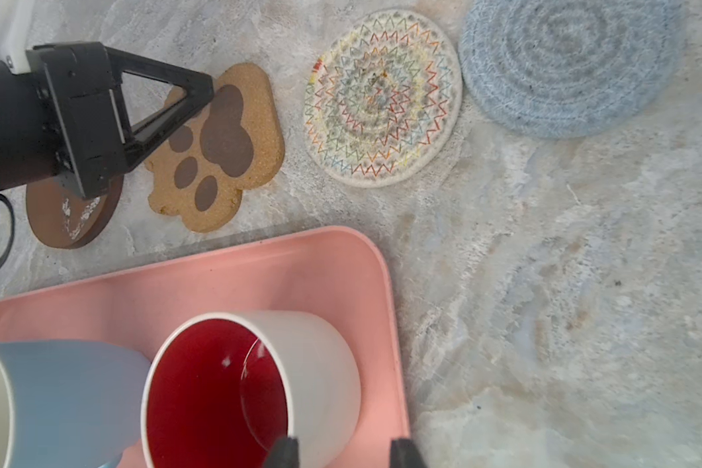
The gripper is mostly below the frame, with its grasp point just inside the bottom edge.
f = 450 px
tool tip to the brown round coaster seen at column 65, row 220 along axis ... 268 mm
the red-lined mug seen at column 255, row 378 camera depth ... 274 mm
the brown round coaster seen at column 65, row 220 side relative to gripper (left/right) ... Left
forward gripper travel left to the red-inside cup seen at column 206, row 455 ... 91 mm
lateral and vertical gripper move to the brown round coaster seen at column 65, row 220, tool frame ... 241 mm left, then 89 mm down
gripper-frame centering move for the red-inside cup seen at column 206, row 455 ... 75 mm left, then 123 mm down
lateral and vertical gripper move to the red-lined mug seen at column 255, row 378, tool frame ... 59 mm left, then 121 mm down
